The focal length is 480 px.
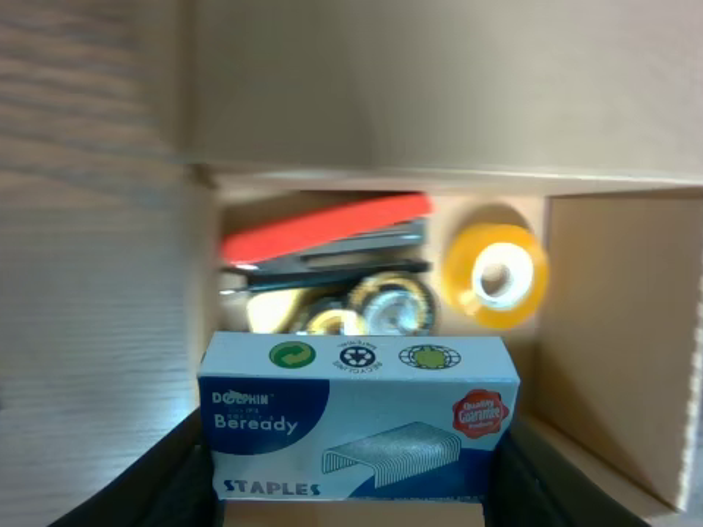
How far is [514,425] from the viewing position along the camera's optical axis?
82 millimetres

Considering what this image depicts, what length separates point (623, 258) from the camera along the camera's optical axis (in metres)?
0.217

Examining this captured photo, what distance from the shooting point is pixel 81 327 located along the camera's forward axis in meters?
0.222

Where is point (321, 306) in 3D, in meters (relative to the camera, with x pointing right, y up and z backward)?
(-0.014, -0.020, -0.222)

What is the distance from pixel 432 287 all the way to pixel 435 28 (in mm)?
140

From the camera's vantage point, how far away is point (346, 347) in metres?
0.082

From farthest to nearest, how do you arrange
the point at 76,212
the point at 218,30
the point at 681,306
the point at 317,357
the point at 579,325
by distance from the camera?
the point at 579,325, the point at 76,212, the point at 681,306, the point at 218,30, the point at 317,357

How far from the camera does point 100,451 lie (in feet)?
0.756

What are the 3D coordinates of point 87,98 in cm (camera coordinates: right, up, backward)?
(-11.8, 7.4, -21.1)

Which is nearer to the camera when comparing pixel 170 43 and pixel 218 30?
pixel 218 30

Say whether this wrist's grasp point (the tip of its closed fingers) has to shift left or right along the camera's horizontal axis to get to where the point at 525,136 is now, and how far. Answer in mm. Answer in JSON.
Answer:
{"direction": "right", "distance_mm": 58}

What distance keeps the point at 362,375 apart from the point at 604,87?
148 mm

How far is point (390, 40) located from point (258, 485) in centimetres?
12.8

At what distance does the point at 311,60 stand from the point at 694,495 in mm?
385

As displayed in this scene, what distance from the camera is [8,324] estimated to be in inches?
8.42

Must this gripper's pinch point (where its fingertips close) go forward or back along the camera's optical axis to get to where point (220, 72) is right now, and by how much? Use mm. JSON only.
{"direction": "forward", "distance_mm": 39}

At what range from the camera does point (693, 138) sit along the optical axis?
0.173m

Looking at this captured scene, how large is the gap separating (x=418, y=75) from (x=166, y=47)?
131 millimetres

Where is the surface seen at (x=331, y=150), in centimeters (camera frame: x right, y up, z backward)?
(-0.6, 3.4, -14.2)

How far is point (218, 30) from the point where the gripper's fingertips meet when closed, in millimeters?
113

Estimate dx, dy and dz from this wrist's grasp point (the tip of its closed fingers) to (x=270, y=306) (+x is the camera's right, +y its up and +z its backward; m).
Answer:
(-0.038, 0.013, -0.132)

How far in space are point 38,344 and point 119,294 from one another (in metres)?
0.042

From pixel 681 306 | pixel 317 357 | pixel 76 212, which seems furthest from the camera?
pixel 76 212

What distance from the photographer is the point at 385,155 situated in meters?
0.146

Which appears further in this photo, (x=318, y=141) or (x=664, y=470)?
(x=664, y=470)

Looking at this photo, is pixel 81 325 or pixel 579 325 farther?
pixel 579 325

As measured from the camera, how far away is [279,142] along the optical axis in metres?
0.138
